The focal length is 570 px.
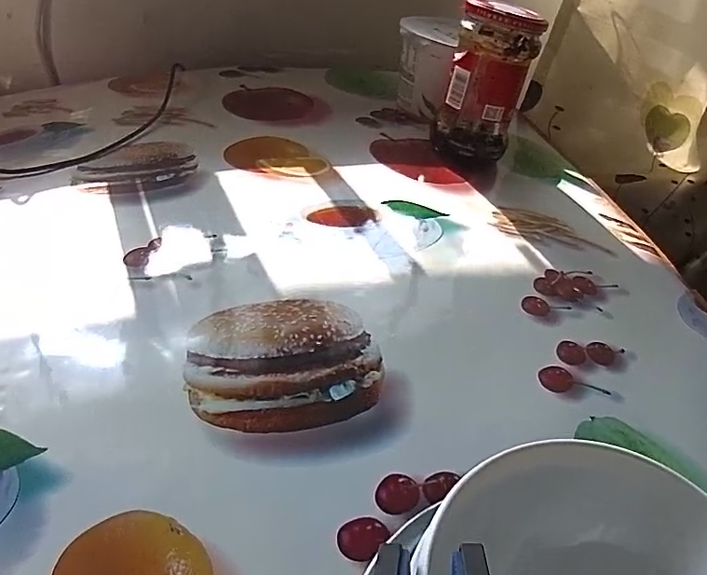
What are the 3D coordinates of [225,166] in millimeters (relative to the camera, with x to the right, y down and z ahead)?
(-93, -90, 404)

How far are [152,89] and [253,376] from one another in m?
0.379

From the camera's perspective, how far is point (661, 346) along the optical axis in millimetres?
317

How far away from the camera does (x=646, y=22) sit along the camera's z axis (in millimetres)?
495

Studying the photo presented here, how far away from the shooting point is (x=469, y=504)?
127 millimetres

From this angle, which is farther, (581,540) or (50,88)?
(50,88)

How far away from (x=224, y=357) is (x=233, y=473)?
2.51 inches

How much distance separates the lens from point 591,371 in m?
0.290

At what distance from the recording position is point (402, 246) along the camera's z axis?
0.350 meters

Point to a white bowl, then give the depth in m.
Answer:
(597, 556), 0.137 m

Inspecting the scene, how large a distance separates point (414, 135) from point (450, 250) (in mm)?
175

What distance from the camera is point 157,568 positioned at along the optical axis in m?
0.181

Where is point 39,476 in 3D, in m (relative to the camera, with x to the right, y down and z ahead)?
(-0.132, 0.069, 0.202)

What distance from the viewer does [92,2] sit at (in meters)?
0.490

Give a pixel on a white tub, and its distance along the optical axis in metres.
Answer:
(425, 58), 0.478 metres

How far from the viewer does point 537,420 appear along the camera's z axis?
0.846 ft

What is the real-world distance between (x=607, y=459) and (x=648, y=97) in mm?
510

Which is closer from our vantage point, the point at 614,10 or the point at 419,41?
the point at 419,41

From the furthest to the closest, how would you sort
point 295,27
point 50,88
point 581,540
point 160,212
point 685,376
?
point 295,27, point 50,88, point 160,212, point 685,376, point 581,540

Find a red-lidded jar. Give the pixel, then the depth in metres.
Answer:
(490, 72), 0.408 metres
